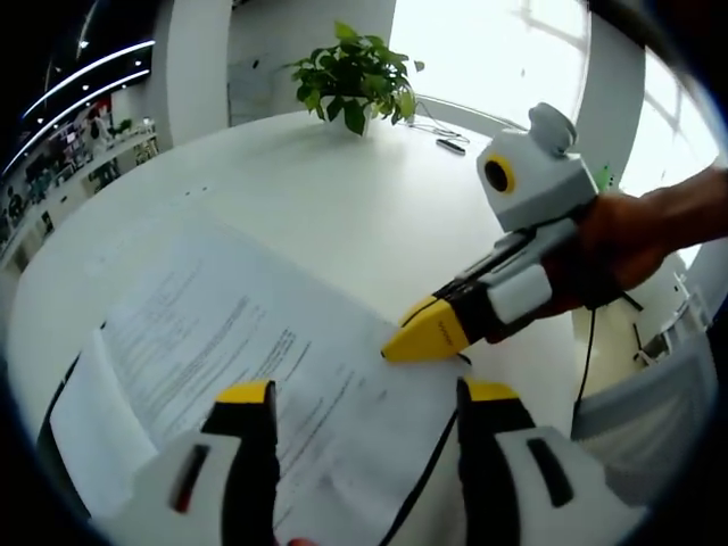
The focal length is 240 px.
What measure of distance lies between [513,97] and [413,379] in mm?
2309

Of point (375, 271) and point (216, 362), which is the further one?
point (375, 271)

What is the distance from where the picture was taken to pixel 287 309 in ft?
0.596

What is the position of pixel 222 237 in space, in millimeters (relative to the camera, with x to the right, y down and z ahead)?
(-168, -42, 242)

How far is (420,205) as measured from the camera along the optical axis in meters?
0.348

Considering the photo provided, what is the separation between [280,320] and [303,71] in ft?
2.334

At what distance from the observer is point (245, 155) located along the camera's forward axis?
1.536 feet

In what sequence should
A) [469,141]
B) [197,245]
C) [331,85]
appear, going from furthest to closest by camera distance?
[469,141] > [331,85] > [197,245]

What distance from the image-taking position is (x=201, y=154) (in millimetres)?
496

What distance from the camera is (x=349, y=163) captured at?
0.451 m

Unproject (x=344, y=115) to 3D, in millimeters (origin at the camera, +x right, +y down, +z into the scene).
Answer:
(-60, -420, 538)

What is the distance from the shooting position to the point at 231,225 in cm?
26.4

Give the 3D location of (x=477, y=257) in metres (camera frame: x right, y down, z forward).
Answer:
(0.135, -0.019, 0.272)

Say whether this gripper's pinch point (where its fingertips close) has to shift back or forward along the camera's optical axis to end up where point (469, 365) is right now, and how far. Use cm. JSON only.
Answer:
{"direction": "forward", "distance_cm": 5.5}

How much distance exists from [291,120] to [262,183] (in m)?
0.727

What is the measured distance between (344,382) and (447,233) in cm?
23.4

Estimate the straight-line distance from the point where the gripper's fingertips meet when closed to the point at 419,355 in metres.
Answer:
0.030

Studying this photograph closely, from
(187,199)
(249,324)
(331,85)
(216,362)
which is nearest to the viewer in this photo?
(216,362)

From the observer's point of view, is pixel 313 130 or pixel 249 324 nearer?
pixel 249 324

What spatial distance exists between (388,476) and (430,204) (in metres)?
0.352

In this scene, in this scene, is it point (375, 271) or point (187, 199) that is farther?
point (187, 199)

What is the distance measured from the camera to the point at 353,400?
135 mm

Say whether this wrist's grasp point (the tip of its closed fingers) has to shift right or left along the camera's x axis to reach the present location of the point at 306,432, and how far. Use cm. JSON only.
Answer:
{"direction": "left", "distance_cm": 3.9}

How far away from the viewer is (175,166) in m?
0.436

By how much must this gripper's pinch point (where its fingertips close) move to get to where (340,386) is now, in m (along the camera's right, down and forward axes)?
(-0.020, 0.014, 0.026)

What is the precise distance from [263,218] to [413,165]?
0.354m

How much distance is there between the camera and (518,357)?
0.177 m
